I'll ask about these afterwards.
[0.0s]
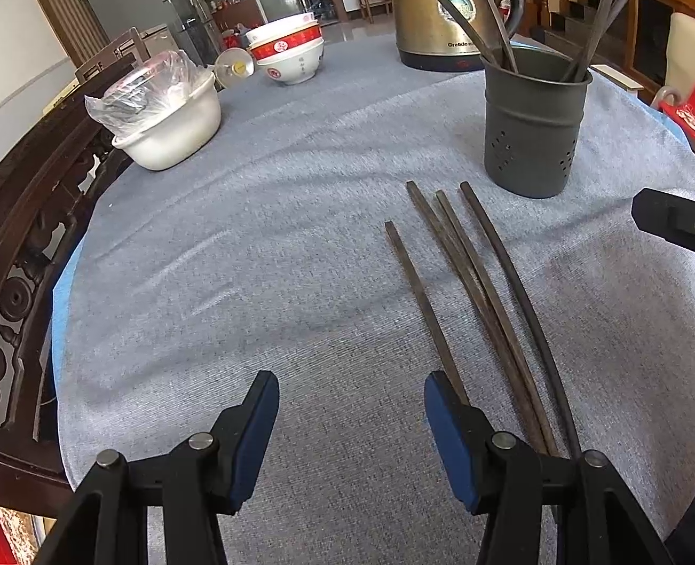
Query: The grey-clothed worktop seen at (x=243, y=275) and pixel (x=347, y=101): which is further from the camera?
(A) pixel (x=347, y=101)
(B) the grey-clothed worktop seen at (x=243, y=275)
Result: A
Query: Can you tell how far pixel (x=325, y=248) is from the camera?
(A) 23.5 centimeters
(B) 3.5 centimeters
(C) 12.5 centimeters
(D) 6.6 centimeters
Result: A
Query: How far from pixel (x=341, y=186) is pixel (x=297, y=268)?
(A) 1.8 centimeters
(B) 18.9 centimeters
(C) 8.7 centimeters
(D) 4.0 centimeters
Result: C
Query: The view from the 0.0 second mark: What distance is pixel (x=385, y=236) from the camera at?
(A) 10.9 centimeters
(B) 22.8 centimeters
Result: B
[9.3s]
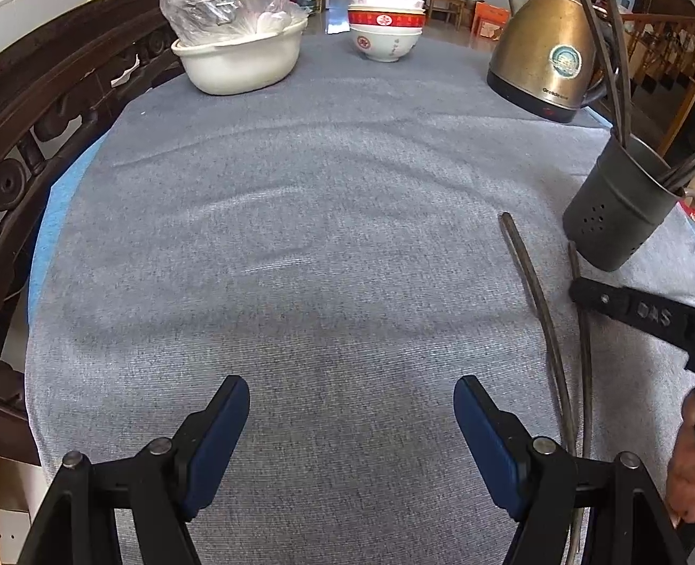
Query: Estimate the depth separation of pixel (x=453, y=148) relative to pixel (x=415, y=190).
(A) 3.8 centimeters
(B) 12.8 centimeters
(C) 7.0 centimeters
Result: A
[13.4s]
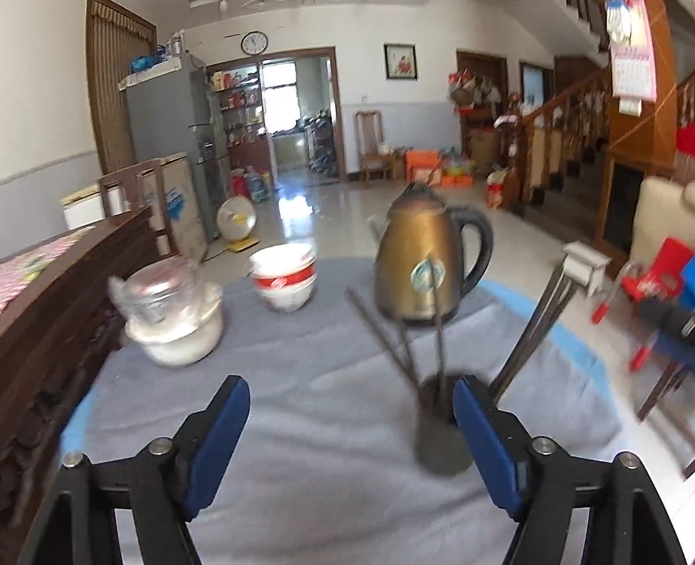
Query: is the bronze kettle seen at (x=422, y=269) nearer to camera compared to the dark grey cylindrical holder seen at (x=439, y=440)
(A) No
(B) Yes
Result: A
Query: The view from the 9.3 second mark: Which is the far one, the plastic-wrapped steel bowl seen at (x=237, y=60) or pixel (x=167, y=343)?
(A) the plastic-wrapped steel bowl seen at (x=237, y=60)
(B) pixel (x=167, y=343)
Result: A
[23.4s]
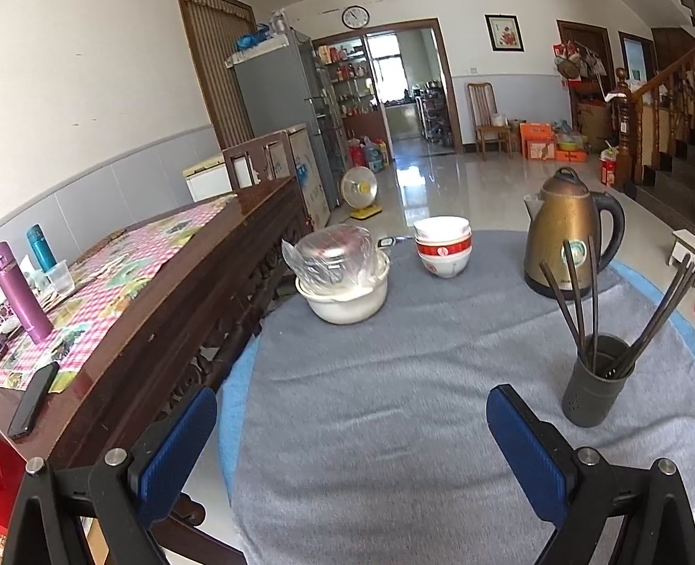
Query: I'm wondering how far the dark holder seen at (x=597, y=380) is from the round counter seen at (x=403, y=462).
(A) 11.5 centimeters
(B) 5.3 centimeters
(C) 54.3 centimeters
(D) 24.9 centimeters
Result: D
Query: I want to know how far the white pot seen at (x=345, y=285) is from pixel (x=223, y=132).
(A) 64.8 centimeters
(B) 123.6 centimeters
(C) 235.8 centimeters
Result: C
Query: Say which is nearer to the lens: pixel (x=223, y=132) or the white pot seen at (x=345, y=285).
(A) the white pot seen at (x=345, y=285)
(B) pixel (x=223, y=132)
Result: A
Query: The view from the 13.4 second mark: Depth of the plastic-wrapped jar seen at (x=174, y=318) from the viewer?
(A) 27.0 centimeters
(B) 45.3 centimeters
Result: B
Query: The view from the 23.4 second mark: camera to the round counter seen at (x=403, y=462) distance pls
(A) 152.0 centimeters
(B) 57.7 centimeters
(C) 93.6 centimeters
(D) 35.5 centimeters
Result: D
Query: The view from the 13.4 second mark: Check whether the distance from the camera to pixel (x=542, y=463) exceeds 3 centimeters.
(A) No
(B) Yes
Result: B
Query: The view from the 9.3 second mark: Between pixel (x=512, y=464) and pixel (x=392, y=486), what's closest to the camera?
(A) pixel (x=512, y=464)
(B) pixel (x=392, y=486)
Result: A
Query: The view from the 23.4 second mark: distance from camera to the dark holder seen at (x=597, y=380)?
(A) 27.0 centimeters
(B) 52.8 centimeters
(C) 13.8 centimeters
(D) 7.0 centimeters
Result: A
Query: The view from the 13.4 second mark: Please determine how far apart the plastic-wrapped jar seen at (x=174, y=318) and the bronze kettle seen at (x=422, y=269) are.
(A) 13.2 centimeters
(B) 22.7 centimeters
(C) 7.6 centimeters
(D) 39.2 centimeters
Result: D
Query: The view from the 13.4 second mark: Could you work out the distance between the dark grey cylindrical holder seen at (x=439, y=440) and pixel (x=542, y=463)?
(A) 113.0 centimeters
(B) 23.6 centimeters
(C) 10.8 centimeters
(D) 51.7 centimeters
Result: B
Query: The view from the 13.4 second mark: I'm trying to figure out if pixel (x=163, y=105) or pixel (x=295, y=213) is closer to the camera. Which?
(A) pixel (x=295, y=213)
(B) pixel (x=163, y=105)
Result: B
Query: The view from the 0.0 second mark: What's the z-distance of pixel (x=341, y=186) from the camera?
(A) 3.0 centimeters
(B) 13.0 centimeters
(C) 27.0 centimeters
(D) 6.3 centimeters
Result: C
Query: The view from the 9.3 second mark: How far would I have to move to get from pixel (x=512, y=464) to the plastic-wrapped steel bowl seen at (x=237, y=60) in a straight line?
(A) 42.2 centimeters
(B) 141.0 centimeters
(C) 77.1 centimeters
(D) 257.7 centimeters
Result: A
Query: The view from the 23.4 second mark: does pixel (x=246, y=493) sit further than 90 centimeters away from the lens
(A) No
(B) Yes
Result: A
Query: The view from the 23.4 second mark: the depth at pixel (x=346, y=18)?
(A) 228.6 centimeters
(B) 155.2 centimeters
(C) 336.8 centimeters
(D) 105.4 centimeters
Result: C
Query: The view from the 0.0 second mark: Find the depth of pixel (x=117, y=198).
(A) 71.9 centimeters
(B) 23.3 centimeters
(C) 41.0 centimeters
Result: C
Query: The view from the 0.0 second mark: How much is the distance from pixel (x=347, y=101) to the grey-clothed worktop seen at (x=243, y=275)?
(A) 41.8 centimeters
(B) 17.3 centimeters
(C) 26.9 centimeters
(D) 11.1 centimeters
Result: C
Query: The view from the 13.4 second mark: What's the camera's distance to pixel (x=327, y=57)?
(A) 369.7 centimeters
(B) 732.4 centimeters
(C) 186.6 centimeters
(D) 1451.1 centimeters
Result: A
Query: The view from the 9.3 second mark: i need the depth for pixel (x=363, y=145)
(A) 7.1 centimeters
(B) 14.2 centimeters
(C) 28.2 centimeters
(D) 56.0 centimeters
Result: C
